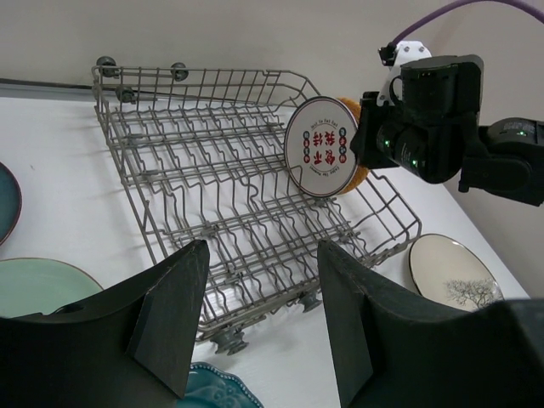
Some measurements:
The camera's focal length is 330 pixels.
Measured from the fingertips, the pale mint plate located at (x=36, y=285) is 36.1 centimetres away.
